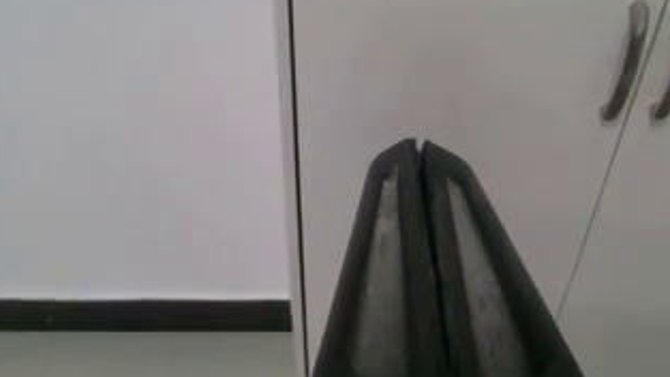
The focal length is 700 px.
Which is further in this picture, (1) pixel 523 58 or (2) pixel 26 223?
(2) pixel 26 223

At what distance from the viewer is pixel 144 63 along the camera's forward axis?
0.788m

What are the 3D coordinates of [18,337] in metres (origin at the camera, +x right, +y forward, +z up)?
(-0.483, 1.085, -0.227)

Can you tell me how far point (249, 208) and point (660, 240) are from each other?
521 millimetres

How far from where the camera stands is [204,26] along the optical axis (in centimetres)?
75.7

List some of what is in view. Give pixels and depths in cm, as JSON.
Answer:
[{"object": "handles", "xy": [630, 61], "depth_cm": 46.0}]

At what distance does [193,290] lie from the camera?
3.415 feet

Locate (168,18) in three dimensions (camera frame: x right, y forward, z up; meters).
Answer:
(-0.176, 0.752, 0.180)

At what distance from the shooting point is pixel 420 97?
0.485 metres

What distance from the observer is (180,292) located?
104.4cm

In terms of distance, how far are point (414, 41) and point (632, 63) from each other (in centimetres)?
14.7

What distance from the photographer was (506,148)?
520 millimetres

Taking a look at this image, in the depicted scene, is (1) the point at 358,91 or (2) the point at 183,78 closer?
(1) the point at 358,91

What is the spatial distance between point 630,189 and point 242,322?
67.5cm

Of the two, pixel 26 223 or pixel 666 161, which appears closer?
pixel 666 161

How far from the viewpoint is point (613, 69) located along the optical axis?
1.563 feet

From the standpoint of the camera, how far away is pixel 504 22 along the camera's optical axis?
44.9 cm

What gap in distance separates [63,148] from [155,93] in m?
0.151
